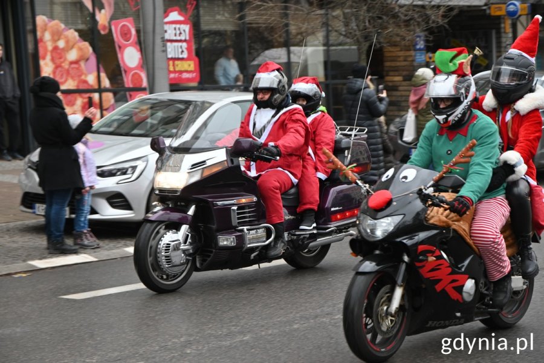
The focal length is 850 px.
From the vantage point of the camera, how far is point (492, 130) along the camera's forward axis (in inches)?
205

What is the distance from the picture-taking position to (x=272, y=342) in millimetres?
5480

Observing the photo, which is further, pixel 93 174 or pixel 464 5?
pixel 464 5

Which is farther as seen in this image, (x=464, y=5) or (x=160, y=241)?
(x=464, y=5)

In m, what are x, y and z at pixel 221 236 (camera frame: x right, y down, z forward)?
(-0.40, 0.43, 6.66)

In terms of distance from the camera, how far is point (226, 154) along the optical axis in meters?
6.85

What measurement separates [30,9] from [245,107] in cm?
720

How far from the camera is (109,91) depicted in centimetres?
1606

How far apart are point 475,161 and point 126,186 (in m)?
4.93

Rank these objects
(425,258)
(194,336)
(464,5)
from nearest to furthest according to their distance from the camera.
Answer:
(425,258), (194,336), (464,5)

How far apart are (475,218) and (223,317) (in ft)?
6.53

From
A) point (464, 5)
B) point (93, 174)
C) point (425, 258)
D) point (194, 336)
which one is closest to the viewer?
point (425, 258)

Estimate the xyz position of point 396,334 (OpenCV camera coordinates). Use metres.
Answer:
(0.72, 0.88, 4.88)

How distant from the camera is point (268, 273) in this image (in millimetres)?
7652

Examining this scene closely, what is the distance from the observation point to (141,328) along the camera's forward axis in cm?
585

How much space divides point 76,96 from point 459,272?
38.7 feet

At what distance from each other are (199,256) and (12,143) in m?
9.18

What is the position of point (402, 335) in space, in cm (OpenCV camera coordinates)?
(76, 89, 490)

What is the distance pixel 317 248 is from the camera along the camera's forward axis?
758 centimetres

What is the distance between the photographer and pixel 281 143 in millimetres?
6840

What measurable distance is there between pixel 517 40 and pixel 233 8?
12.6m

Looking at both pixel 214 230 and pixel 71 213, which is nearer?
pixel 214 230

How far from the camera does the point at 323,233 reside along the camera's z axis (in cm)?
752
